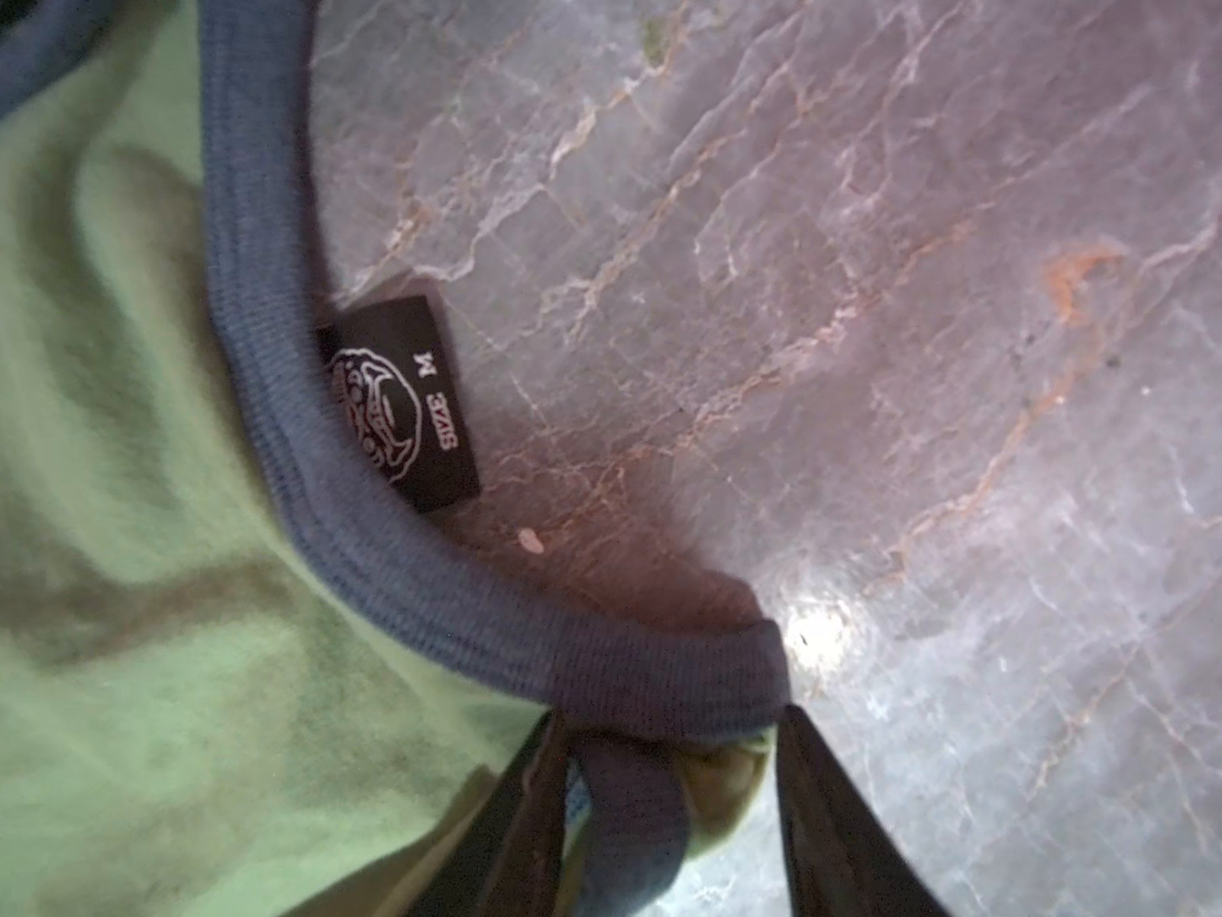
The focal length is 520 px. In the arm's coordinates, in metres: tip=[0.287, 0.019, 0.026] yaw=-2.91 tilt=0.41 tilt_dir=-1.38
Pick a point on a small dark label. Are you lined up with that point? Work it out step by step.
Small dark label: pixel (382, 348)
Where the gripper would land: (659, 722)
Gap right in the image ~ -0.055 m
Gap up in the image ~ 0.067 m
Image right, in the arm's axes = (cos(yaw), sin(yaw)) = (cos(-2.91), sin(-2.91)) = (-0.973, -0.230)
Image up, in the arm's axes = (-sin(yaw), cos(yaw)) = (0.230, -0.973)
Move = gap right * image right + gap up * image up = -0.055 * (-0.973, -0.230) + 0.067 * (0.230, -0.973) = (0.069, -0.053) m
Target = tip + move = (0.287, 0.019) + (0.069, -0.053) = (0.356, -0.034) m
Distance to move = sqrt(0.069**2 + (-0.053)**2) = 0.087 m
Lined up (within 0.02 m)? 0.087 >= 0.02, so no
